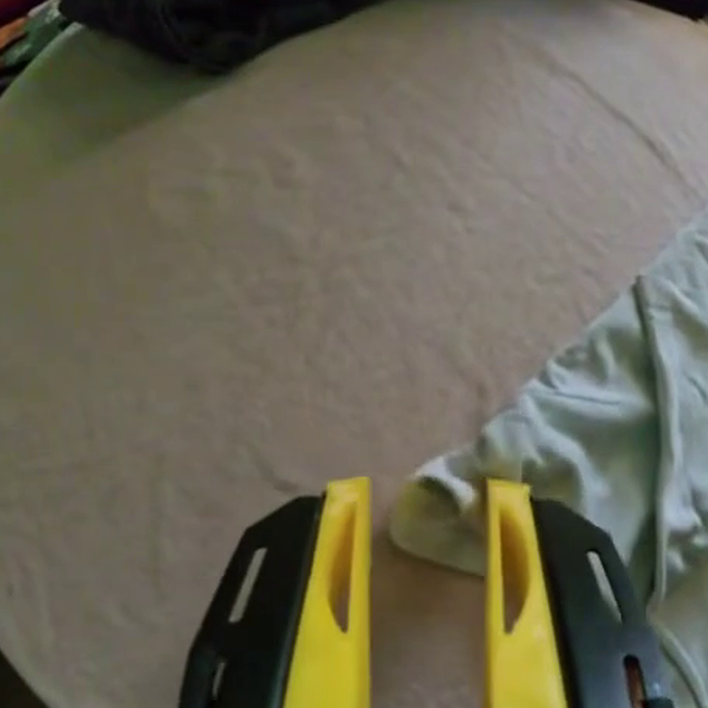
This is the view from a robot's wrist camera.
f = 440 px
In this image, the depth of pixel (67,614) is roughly 6 in.
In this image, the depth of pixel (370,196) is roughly 9 in.
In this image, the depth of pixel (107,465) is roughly 7 in.
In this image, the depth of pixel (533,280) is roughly 9 in.
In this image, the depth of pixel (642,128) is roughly 11 in.
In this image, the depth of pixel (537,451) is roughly 7 in.
